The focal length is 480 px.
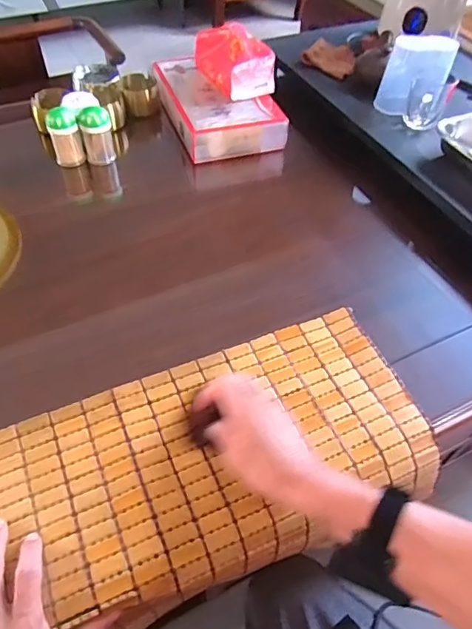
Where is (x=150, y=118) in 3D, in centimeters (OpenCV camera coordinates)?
(-16.4, -37.4, 91.5)

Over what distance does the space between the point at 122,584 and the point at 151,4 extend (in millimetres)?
2674

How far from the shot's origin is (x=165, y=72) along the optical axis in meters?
0.898

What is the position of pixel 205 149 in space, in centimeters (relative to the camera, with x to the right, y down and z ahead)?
(-5.1, -27.6, 79.8)

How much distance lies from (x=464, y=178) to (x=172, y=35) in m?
2.097

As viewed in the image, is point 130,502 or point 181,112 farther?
point 181,112

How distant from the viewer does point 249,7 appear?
8.251ft

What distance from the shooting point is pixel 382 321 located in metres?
0.636

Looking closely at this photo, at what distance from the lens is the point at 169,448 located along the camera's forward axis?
0.493 m

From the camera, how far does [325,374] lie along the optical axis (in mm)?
551

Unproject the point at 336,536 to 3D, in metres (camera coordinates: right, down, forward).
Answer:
(0.081, 0.178, 0.385)

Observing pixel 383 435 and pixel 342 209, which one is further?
pixel 342 209

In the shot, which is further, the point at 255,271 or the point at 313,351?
the point at 255,271

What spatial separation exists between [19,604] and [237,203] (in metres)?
0.558

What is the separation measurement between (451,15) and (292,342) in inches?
32.34

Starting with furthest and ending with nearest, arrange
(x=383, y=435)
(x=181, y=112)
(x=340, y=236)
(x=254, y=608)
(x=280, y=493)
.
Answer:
(x=181, y=112) > (x=340, y=236) > (x=254, y=608) > (x=383, y=435) > (x=280, y=493)

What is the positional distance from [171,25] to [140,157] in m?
1.903

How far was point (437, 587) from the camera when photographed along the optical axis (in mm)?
336

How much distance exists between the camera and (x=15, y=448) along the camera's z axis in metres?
0.492

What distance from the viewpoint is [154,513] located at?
0.451 meters

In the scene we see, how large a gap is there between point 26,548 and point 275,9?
9.136 ft

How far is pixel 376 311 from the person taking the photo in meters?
0.642

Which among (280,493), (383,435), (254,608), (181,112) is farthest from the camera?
(181,112)
